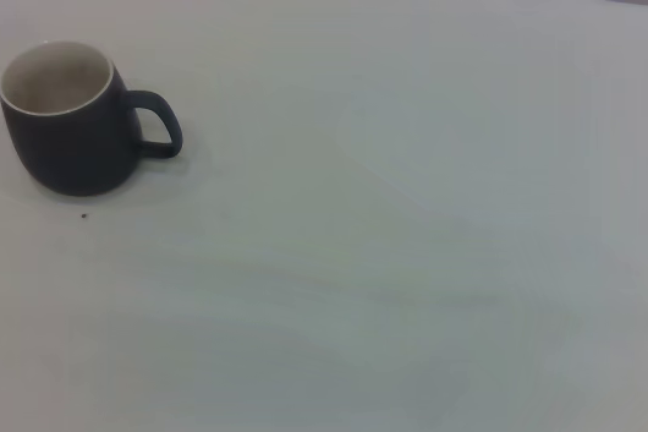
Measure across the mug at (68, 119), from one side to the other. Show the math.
Actual span: about 9.4 cm
Edges: (14, 148), (127, 89)
Span in the image = sqrt((127 - 14)^2 + (148 - 89)^2) = 127 px
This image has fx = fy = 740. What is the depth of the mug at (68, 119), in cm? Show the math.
Depth = focal length * actual span / span in the image = 740 * 9.4 / 127 = 54.8 cm
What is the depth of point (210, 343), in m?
0.522
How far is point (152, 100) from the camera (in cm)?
54.7
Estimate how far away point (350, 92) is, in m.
0.651
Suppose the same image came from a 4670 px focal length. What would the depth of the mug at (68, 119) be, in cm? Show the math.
Depth = focal length * actual span / span in the image = 4670 * 9.4 / 127 = 345.7 cm
